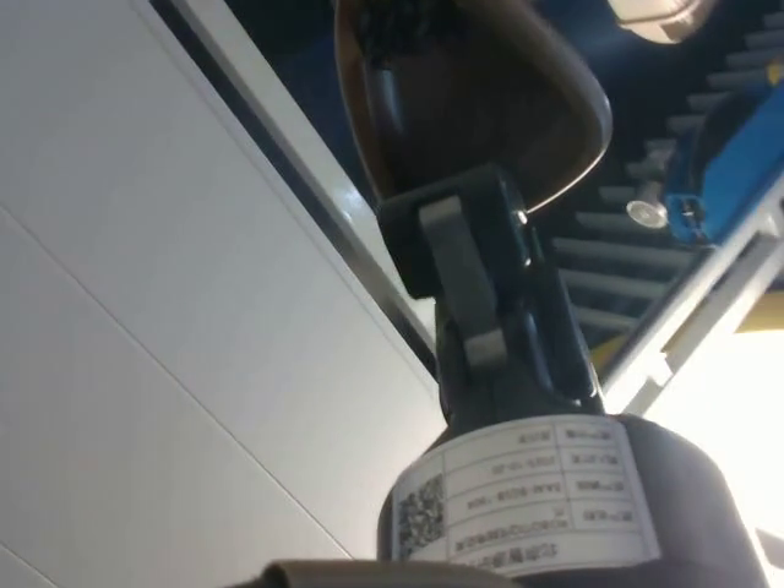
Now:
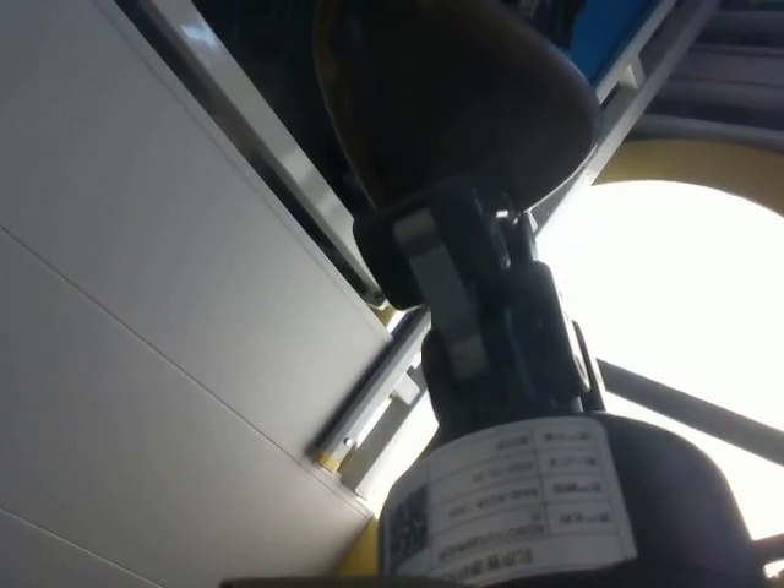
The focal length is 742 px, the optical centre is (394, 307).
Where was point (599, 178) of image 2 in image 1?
[740, 327]
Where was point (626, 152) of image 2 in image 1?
[769, 301]
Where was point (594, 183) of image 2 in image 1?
[735, 332]
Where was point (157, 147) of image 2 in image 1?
[286, 276]
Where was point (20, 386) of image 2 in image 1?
[139, 496]
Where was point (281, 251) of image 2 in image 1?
[396, 381]
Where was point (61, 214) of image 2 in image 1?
[194, 334]
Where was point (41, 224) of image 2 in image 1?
[175, 342]
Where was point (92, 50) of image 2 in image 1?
[235, 189]
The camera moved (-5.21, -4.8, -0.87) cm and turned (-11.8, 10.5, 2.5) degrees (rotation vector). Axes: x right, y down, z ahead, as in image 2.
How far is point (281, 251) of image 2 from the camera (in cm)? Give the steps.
In image 1: (396, 381)
Lens distortion: small
Corrected for the turn = (396, 381) rotated by (11.8, -10.5, -2.5) degrees = (258, 230)
Shift in x = 258 − 281 = -23 px
Pixels from centre = 258 − 394 = -136 px
Depth = (focal length × move right − pixels from centre × move ahead) / shift = (742 × (-5.21) − (-136) × (-0.87)) / (-23) = (-3865.82 − 118.32) / (-23) = -3984.14 / (-23) = 173.2 cm
